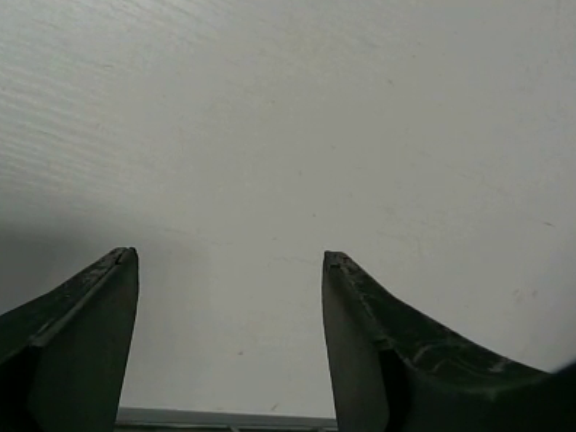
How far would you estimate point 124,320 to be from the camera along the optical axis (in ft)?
0.428

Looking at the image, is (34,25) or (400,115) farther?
(400,115)

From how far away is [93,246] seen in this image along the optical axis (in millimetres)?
246

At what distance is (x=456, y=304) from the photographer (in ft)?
1.243

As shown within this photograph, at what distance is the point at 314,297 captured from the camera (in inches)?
12.51

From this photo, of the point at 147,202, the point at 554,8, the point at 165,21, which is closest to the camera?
the point at 165,21

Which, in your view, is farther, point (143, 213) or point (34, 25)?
point (143, 213)

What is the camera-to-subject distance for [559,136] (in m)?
0.378

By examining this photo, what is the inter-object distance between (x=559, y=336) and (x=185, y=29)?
370 millimetres

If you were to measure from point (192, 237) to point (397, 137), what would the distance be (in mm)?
124

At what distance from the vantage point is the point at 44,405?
8.1cm

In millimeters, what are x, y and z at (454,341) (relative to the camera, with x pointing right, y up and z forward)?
(26, -19, 90)

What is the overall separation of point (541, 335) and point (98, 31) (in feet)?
1.242

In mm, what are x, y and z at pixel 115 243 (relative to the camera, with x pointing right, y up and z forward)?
(-77, -12, 251)

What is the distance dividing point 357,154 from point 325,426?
17.0 cm

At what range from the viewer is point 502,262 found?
15.31 inches

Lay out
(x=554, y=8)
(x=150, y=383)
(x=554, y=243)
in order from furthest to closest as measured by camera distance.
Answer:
(x=554, y=243), (x=554, y=8), (x=150, y=383)

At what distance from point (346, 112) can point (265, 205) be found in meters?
0.063

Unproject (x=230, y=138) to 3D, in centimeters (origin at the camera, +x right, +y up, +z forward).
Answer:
(-2.7, 3.6, 26.3)

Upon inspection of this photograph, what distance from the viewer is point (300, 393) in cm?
33.5

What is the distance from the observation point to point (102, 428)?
0.114 metres

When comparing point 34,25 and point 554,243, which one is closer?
point 34,25

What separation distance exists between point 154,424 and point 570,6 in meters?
0.336
